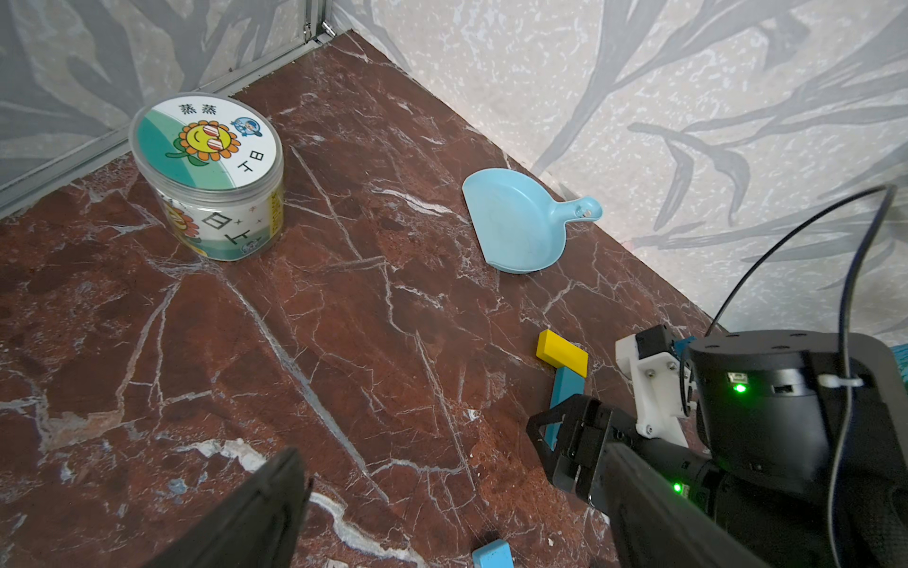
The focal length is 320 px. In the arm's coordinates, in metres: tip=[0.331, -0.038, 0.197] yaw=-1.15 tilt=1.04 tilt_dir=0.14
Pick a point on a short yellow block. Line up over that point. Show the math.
Short yellow block: at (556, 350)
Spot straight below the gripper: (346, 469)
Gap right in the image ≈ 0.211 m
Gap up in the image ≈ 0.112 m
Image right, in the arm's axes = (cos(yaw), sin(yaw)) = (cos(-1.15), sin(-1.15)) = (0.408, -0.913)
Image up, in the arm's axes = (-sin(yaw), cos(yaw)) = (0.913, 0.408)
Move = gap right × image right + gap up × image up = 0.211 × (0.408, -0.913) + 0.112 × (0.913, 0.408) = (0.188, -0.147) m
New position = tip + move = (0.331, -0.038) + (0.188, -0.147) = (0.519, -0.185) m
Length of the move = √(0.188² + (-0.147)²) = 0.239 m
Lined up before the move (within 0.02 m)? 0.239 ≥ 0.02, so no
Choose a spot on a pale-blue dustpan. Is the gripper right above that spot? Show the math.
Pale-blue dustpan: at (518, 219)
Spot straight below the gripper: (346, 469)
Gap right in the image ≈ 0.186 m
Gap up in the image ≈ 0.283 m
Image right, in the arm's axes = (cos(yaw), sin(yaw)) = (cos(-1.15), sin(-1.15)) = (0.408, -0.913)
Image up, in the arm's axes = (-sin(yaw), cos(yaw)) = (0.913, 0.408)
Move = gap right × image right + gap up × image up = 0.186 × (0.408, -0.913) + 0.283 × (0.913, 0.408) = (0.334, -0.054) m
New position = tip + move = (0.331, -0.038) + (0.334, -0.054) = (0.665, -0.092) m
Length of the move = √(0.334² + (-0.054)²) = 0.338 m
Lined up (within 0.02 m)? 0.338 ≥ 0.02, so no
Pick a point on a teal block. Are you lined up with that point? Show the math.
Teal block: at (569, 381)
Spot straight below the gripper: (346, 469)
Gap right in the image ≈ 0.223 m
Gap up in the image ≈ 0.080 m
Image right, in the arm's axes = (cos(yaw), sin(yaw)) = (cos(-1.15), sin(-1.15)) = (0.408, -0.913)
Image up, in the arm's axes = (-sin(yaw), cos(yaw)) = (0.913, 0.408)
Move = gap right × image right + gap up × image up = 0.223 × (0.408, -0.913) + 0.080 × (0.913, 0.408) = (0.164, -0.171) m
New position = tip + move = (0.331, -0.038) + (0.164, -0.171) = (0.495, -0.209) m
Length of the move = √(0.164² + (-0.171)²) = 0.237 m
Lined up (within 0.02 m)? 0.237 ≥ 0.02, so no
